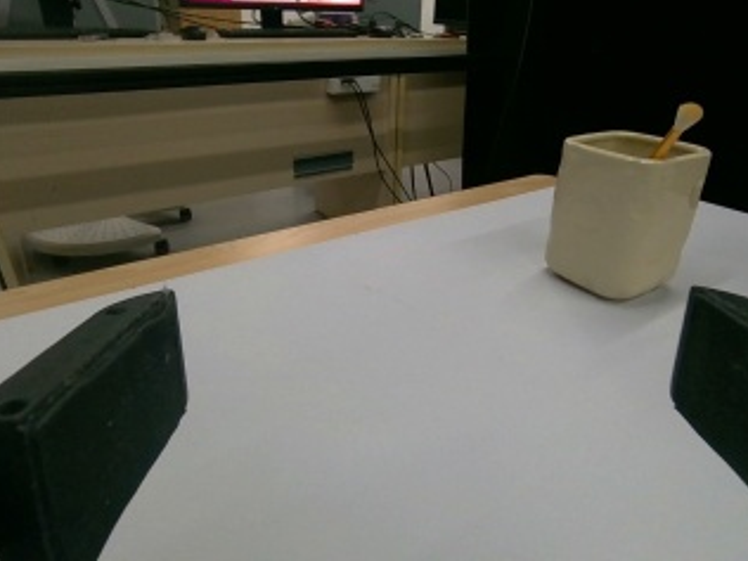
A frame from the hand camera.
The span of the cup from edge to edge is 9.6 cm.
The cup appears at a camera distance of 33.9 cm.
